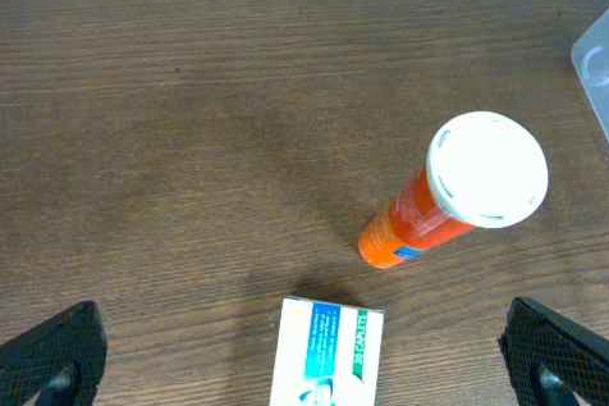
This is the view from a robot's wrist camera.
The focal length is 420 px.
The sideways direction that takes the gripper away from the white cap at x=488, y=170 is left.
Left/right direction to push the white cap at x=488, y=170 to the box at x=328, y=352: left.
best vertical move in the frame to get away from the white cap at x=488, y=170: down
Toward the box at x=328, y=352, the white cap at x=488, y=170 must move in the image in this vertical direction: down.
